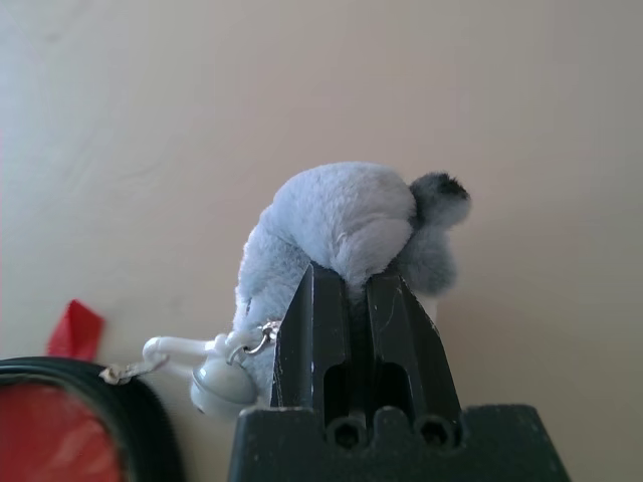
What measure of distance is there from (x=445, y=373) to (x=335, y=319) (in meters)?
0.03

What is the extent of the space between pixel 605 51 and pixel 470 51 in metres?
0.06

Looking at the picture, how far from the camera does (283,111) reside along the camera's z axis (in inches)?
9.05

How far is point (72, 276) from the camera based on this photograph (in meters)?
0.21

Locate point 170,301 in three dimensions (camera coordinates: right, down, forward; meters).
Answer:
(-0.068, 0.028, 0.183)

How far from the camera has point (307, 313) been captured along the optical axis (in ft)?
0.31

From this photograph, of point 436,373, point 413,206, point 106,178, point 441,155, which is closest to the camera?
point 436,373

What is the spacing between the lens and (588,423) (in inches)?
4.49

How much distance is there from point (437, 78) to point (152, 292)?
18.0cm

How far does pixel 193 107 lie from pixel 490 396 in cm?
23.7

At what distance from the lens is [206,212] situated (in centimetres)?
20.7

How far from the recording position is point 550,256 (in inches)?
5.60

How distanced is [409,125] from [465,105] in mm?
28

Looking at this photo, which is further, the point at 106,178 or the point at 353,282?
the point at 106,178

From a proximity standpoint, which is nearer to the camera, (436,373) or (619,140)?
(436,373)

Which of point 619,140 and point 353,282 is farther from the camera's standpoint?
point 619,140

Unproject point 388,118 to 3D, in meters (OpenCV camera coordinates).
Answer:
(0.037, -0.062, 0.202)

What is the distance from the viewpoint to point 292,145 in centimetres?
21.3

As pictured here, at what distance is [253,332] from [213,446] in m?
0.06

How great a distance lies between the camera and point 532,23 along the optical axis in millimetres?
206

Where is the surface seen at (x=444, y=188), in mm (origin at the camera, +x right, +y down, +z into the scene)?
(36, -15, 111)

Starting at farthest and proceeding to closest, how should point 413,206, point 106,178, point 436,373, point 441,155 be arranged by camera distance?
point 106,178
point 441,155
point 413,206
point 436,373

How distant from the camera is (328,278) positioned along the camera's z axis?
0.347 feet
